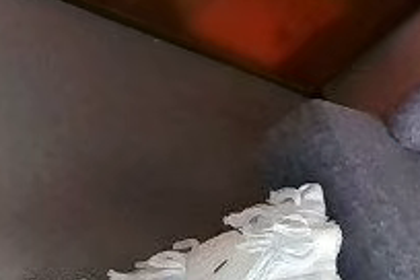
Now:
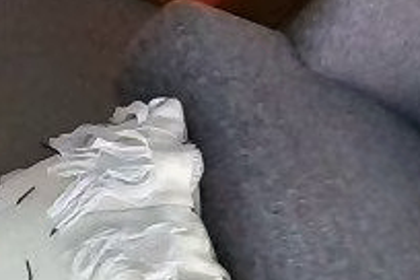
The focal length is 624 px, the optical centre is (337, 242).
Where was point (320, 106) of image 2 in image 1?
[414, 178]
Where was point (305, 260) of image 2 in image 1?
out of view
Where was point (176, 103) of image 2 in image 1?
[318, 188]
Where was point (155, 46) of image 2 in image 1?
[294, 138]
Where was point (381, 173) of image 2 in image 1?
out of view
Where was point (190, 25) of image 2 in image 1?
[324, 123]
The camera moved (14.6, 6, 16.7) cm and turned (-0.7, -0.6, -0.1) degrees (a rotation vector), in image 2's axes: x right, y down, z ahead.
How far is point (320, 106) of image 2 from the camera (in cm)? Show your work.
Match in image 1: (414, 178)
Lens distortion: small
With the camera's turn undone = (414, 178) rotated by (0.7, 0.6, 0.1) degrees = (421, 170)
Shift in x = 421 - 320 = 101 px
Pixels from centre = 421 - 337 = 84 px
Depth = (focal length × move right - pixels from centre × move ahead) / shift = (624 × 14.6 - 84 × 16.7) / 101 = (9110.4 - 1402.8) / 101 = 7707.6 / 101 = 76.3 cm
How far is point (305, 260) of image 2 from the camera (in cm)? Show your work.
Match in image 1: out of view, so can't triangulate
Estimated depth ≈ 60.4 cm
